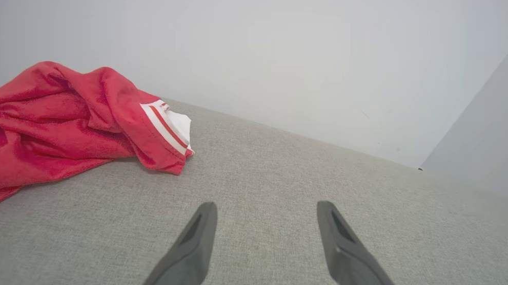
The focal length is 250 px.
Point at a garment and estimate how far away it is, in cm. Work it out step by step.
Location: (41, 134)
Endpoints: (34, 65), (66, 178)
Size in pixels = sqrt((66 - 34)^2 + (178 - 65)^2) = 117 px
True size: about 10.8 cm
Distance from the camera = focal length * true size / size in pixels = 250 * 10.8 / 117 = 23.1 cm
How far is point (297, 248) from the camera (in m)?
0.24
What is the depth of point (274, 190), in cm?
29.5
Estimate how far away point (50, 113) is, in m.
0.23
